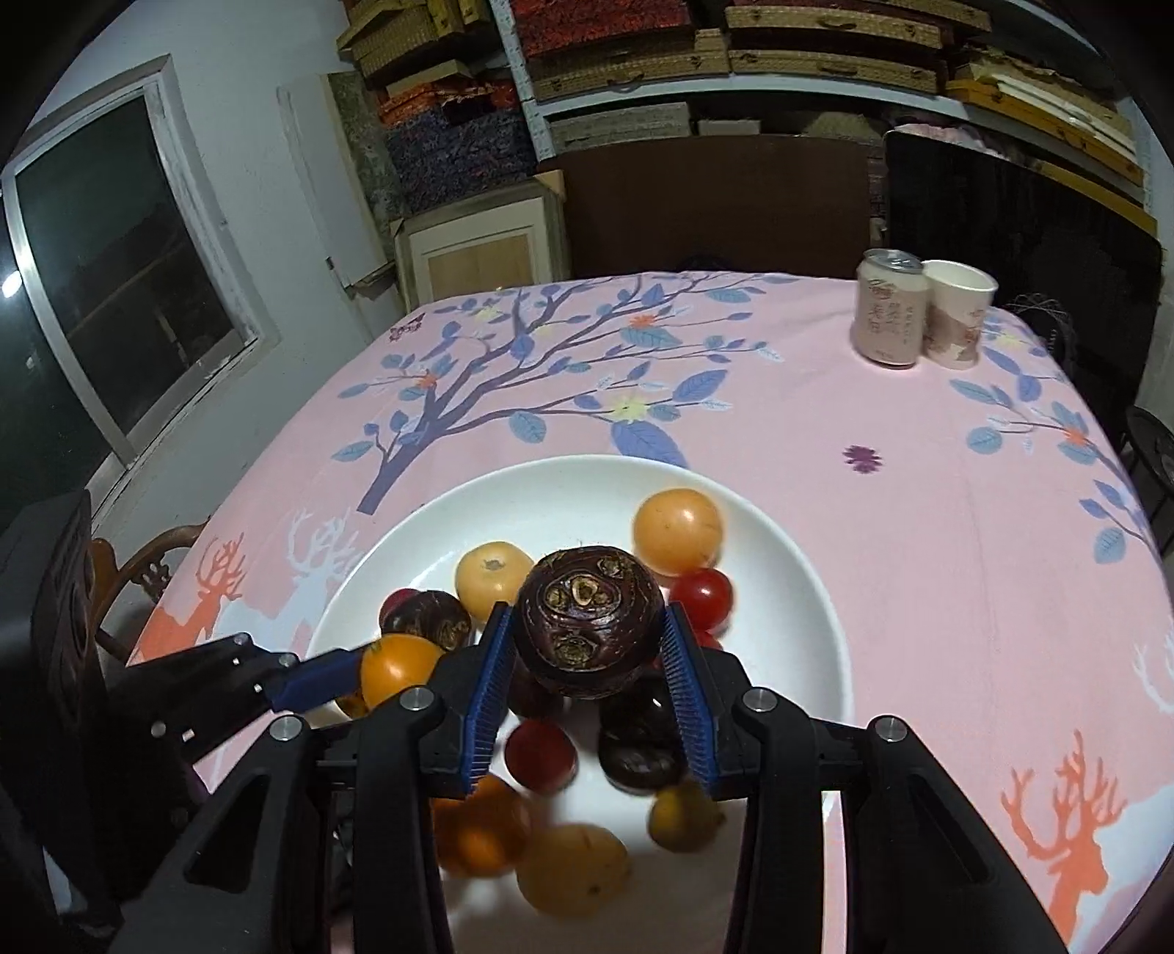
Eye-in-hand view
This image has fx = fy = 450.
**Question:** Hey, which is nearer the camera, the yellow-green fruit located at (687, 820) or the can?
**Answer:** yellow-green fruit

**Question:** Hey, which is nearer the camera, the dark brown wrinkled fruit located at (588, 607) or the paper cup?
**Answer:** dark brown wrinkled fruit

**Question:** Between the can located at (890, 279) and the paper cup located at (955, 326), how far is it (cm)? Round it.
**Answer:** 8

